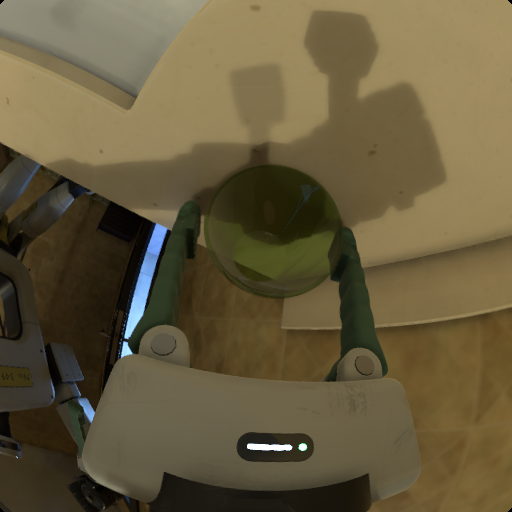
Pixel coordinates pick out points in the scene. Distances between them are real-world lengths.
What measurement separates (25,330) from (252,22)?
863 mm

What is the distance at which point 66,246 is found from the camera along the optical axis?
1348 millimetres

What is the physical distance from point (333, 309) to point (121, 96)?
331mm

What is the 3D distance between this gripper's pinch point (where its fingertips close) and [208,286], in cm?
43.5

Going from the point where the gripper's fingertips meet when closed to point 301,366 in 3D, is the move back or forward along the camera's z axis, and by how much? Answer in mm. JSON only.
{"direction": "forward", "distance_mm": 126}

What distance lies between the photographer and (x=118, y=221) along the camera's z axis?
5.236ft

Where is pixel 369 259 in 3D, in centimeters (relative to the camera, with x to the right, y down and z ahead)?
(14.5, 0.4, 25.0)

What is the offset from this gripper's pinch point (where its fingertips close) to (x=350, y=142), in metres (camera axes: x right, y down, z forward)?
(0.047, -0.047, -0.066)

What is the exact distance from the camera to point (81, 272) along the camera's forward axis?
1423mm

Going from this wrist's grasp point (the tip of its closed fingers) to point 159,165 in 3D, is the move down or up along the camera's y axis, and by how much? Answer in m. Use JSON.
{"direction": "up", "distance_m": 0.050}

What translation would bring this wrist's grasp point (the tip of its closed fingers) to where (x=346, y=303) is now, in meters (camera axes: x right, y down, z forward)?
(0.043, 0.049, -0.060)

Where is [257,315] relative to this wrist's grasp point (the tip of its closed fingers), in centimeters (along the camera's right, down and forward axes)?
(-0.7, 13.7, 23.4)

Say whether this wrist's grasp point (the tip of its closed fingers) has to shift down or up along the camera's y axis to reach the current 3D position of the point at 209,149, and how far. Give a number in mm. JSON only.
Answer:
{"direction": "up", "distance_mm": 50}

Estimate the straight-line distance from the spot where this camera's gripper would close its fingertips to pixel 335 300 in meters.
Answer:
0.18

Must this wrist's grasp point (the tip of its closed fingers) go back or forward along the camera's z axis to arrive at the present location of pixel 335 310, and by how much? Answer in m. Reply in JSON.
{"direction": "forward", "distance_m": 0.109}

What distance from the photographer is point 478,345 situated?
0.14 metres

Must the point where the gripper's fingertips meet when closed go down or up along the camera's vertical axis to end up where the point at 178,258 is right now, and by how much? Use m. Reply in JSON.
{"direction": "down", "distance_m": 0.023}

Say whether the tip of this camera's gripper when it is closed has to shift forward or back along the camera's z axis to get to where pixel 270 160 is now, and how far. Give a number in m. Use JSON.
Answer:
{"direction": "back", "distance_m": 0.040}

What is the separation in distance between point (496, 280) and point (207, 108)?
323 millimetres

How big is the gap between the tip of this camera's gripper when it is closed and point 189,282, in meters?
0.55
